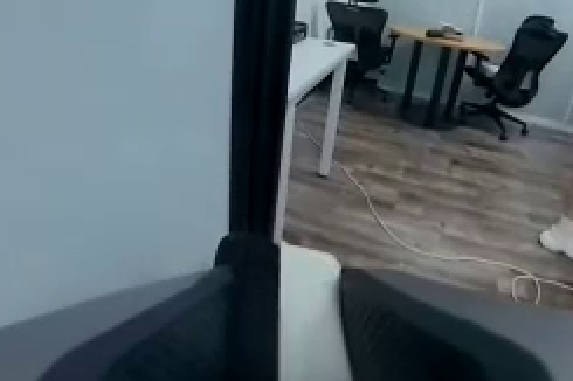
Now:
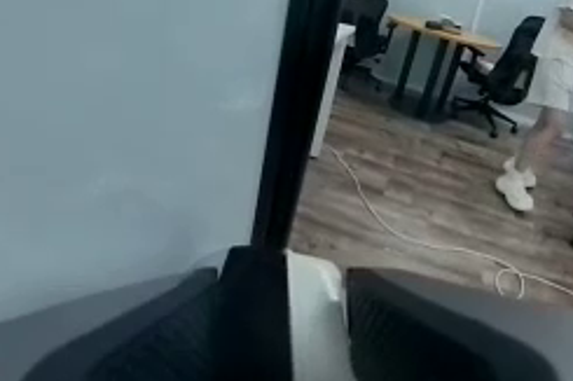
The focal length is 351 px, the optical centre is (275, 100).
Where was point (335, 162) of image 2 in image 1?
[345, 179]
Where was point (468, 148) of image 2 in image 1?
[479, 153]
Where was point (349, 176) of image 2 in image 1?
[360, 192]
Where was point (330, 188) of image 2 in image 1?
[342, 206]
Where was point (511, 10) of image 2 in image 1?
[511, 10]
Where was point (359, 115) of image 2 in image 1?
[366, 129]
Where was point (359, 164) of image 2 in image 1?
[369, 179]
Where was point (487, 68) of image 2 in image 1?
[492, 71]
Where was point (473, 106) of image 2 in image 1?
[481, 110]
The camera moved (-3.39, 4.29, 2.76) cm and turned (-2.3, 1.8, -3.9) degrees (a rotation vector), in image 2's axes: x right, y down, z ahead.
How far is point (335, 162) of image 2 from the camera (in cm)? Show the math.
In image 1: (345, 179)
Lens distortion: small
Corrected for the turn = (345, 179) rotated by (2.3, -1.8, 3.9) degrees = (328, 168)
Shift in x = 328 - 335 = -7 px, too small to triangulate
Estimated depth ≈ 205.7 cm
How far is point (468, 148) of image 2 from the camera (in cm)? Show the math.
In image 1: (479, 153)
Lens distortion: too large to triangulate
Estimated depth ≈ 252.5 cm
